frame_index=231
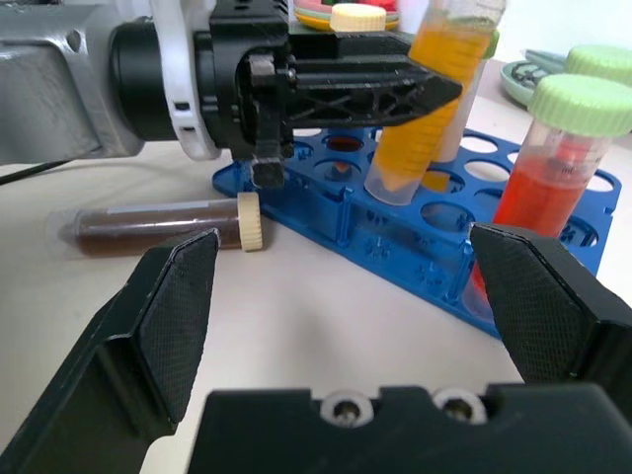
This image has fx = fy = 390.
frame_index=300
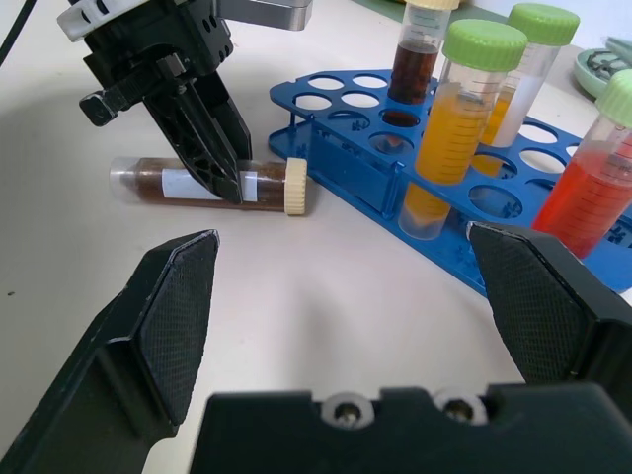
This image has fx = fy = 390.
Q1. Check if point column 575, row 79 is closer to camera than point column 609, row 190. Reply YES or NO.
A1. NO

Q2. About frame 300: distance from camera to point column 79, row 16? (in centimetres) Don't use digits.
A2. Sixteen centimetres

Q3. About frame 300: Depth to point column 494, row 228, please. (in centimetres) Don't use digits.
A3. Nine centimetres

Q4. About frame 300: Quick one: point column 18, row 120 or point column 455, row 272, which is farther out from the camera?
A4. Point column 18, row 120

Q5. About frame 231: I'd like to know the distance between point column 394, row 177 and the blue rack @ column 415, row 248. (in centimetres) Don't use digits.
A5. Four centimetres

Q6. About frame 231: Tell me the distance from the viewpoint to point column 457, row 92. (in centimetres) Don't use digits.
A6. Sixteen centimetres

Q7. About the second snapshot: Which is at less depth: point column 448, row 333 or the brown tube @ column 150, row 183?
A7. Point column 448, row 333

